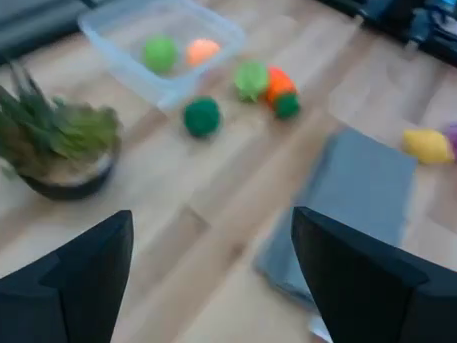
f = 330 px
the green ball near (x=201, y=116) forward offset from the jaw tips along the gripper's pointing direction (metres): 0.286
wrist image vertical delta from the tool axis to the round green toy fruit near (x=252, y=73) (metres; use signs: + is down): -0.024
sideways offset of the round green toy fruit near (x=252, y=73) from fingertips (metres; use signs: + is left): -0.086
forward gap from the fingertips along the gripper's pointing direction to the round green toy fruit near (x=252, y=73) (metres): 0.364
